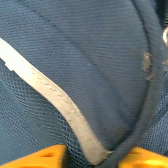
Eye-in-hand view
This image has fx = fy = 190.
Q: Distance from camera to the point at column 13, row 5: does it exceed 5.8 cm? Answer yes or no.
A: Yes
